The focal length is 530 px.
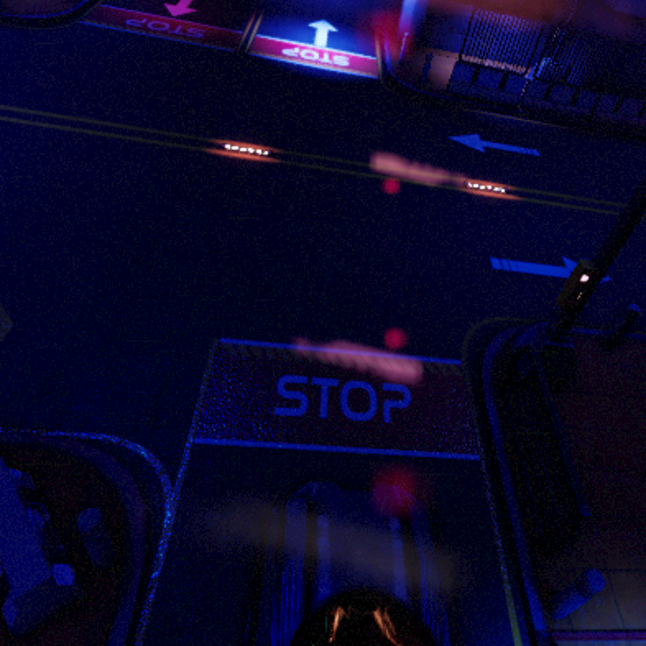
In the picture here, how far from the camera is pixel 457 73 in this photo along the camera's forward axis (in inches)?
634

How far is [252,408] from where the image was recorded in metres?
8.25

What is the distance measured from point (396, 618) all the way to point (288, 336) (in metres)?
4.79

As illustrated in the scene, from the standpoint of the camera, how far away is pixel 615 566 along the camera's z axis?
703 centimetres

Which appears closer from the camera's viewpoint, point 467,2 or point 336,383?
point 467,2

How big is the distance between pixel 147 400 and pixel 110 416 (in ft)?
1.60

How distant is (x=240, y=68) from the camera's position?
1590 cm

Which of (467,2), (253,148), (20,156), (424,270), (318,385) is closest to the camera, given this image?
(467,2)

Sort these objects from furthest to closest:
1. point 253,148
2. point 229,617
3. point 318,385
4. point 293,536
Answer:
point 253,148
point 318,385
point 229,617
point 293,536

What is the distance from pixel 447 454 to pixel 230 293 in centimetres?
461

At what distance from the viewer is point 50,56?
48.0 feet

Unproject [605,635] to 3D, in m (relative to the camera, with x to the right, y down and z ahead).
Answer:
(3.44, 3.72, 6.51)

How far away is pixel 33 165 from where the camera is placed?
11.4 metres

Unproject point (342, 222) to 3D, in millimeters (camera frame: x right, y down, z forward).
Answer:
(475, -2253, 11450)

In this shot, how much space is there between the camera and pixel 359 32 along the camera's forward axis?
1974cm

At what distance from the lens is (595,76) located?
51.6 ft

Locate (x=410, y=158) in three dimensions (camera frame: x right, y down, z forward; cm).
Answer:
(240, -451, 1369)

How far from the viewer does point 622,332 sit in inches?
363

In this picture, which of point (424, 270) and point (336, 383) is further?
point (424, 270)

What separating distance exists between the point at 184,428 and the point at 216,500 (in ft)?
3.77

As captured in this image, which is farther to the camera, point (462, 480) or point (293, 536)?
point (462, 480)

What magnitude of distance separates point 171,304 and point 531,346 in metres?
5.95

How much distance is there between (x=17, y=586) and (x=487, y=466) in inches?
227
